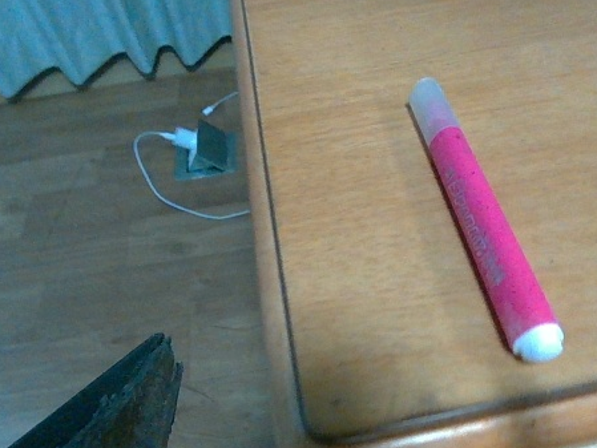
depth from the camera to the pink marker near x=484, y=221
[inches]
7.0 inches.
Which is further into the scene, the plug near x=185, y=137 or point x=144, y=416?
The plug near x=185, y=137.
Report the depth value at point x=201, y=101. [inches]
46.4 inches.
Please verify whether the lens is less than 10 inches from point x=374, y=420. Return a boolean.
True
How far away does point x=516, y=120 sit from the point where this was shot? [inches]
9.1 inches.
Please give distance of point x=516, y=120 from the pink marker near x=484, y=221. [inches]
3.0 inches.
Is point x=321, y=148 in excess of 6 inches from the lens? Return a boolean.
True
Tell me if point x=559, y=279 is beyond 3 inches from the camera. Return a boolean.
True
